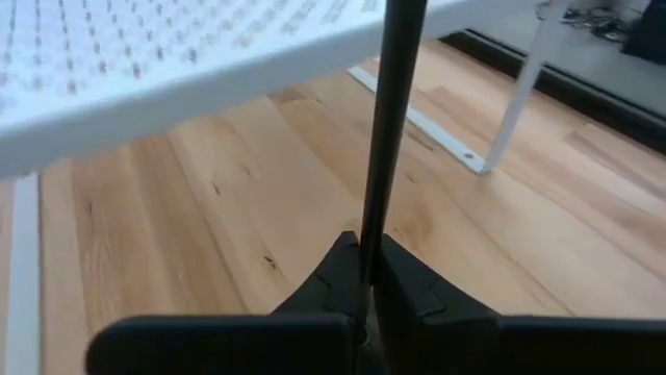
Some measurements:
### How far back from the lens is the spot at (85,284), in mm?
Depth: 201 mm.

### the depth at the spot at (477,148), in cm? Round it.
It's 27 cm away.

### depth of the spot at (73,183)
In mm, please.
The depth is 260 mm.

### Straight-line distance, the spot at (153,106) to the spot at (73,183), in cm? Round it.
It comes to 23 cm.

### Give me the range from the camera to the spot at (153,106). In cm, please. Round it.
It's about 9 cm away.

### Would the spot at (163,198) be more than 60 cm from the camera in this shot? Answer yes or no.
No

